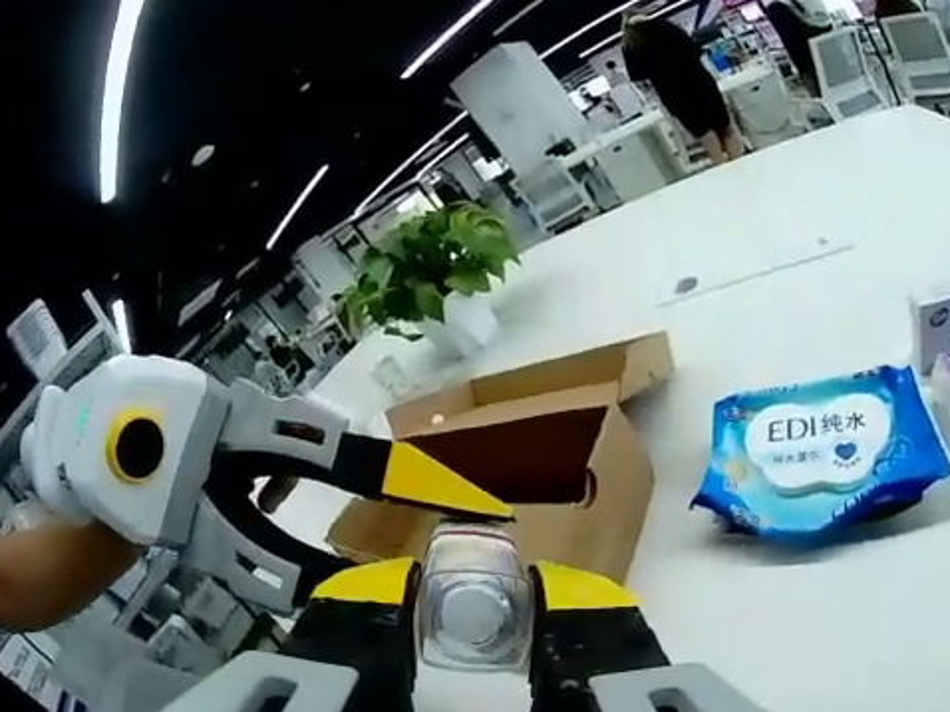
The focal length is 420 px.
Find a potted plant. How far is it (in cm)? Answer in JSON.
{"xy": [422, 277], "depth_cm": 75.0}
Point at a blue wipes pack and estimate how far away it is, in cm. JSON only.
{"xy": [823, 456], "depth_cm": 19.3}
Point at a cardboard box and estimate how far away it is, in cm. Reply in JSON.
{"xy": [541, 436], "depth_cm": 35.4}
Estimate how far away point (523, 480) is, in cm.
40.3
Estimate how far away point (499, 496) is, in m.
0.439
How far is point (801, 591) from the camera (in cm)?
16.7
